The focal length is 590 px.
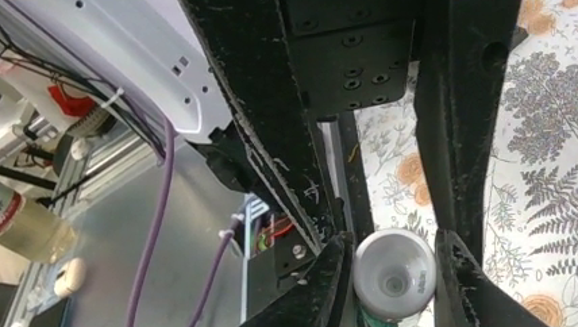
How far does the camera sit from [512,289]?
421 mm

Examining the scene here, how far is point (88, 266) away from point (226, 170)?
0.403 metres

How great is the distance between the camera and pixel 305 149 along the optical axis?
0.159 metres

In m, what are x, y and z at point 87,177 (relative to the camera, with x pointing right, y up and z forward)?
(-0.342, -0.025, 1.096)

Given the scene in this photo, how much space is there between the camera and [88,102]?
1.106m

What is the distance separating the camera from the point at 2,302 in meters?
1.682

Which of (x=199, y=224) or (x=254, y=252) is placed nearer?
(x=254, y=252)

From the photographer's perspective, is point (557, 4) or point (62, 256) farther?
point (62, 256)

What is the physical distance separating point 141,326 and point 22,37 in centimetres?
42.7

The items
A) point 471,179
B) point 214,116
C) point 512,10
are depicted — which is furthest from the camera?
point 214,116

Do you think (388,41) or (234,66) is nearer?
(234,66)

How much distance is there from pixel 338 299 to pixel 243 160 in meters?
0.474

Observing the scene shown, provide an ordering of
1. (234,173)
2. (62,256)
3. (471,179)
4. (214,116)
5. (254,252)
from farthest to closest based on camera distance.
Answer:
(62,256) > (254,252) > (234,173) > (214,116) > (471,179)

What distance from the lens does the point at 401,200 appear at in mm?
557

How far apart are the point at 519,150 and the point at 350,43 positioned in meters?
0.378

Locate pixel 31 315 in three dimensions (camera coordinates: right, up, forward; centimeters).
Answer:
(-35.2, -21.3, 89.0)

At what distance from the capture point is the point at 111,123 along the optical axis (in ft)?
3.781

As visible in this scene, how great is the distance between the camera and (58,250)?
967 mm

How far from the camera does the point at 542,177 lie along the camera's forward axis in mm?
462

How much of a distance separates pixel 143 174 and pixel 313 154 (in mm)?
830

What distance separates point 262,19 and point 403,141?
48.7 centimetres

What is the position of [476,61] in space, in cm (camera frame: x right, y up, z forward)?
(4.9, 2.7, 14.8)

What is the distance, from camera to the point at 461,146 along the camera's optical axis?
15.8 centimetres
